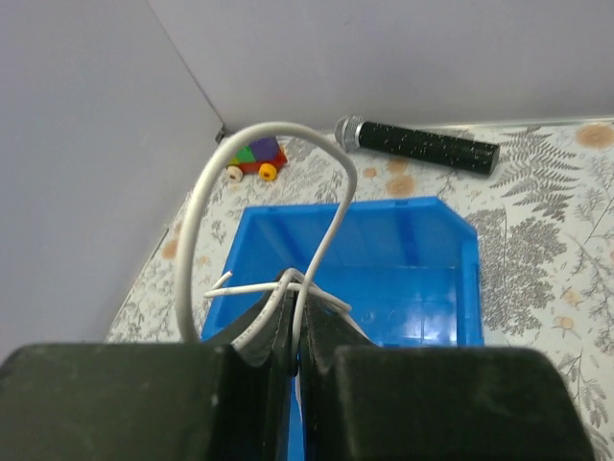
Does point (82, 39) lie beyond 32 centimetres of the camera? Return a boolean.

True

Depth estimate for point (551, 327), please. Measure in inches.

13.8 inches.

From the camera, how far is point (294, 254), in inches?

18.3 inches.

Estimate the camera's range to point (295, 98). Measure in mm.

645 millimetres.

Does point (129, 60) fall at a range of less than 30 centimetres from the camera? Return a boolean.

False

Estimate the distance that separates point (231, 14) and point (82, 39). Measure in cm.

20.8 centimetres.

